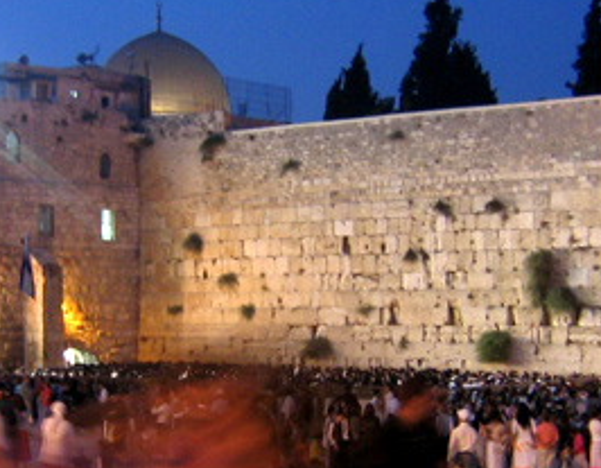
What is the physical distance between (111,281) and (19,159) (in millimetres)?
3376

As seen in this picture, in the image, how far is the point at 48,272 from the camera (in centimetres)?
2941

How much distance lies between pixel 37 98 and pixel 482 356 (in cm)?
1389

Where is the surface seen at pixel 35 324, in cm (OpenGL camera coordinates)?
(-573, -195, -2927)

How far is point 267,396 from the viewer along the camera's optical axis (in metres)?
11.9

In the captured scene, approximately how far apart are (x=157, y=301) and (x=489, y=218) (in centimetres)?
875

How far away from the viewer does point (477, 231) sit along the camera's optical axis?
983 inches

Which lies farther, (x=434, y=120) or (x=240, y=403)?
(x=434, y=120)

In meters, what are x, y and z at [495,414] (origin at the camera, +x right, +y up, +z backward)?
(2.05, -1.90, -14.16)

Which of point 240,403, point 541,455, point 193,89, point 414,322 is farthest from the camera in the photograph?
point 193,89

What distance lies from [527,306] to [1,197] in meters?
12.3

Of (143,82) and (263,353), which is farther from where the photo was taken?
(143,82)

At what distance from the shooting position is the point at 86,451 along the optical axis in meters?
6.88

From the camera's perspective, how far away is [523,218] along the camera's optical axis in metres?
24.5

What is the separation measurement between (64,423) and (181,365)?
807 inches

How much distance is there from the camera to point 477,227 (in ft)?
81.9

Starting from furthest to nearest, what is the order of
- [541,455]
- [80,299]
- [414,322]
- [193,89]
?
1. [193,89]
2. [80,299]
3. [414,322]
4. [541,455]

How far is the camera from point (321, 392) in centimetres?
1838

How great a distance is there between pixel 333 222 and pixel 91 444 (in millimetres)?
19753

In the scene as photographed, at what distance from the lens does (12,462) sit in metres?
8.41

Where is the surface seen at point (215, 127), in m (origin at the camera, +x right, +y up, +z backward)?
(-1.83, 2.27, -29.59)

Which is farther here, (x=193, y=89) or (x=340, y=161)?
(x=193, y=89)

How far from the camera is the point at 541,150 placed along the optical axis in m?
24.4
